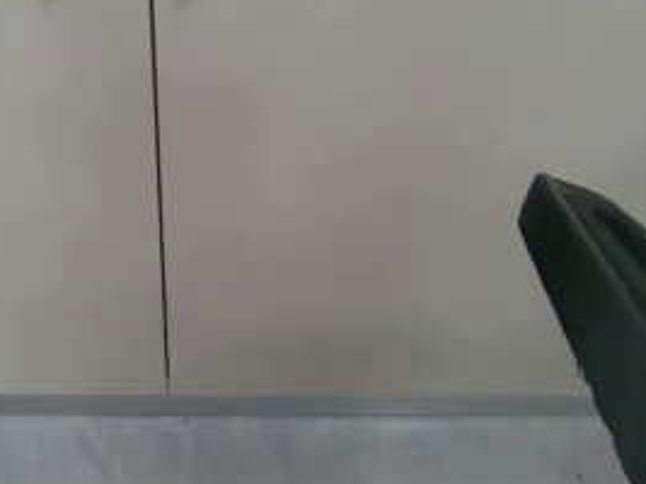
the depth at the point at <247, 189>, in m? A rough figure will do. Approximately 0.58 m.
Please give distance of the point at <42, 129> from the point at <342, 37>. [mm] Approximately 211 mm.
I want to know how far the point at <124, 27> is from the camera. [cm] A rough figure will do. Approximately 48 cm.
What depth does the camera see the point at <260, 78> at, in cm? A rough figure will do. Approximately 52 cm.
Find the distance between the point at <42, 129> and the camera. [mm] Approximately 521 mm.
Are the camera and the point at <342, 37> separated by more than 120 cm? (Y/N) N.
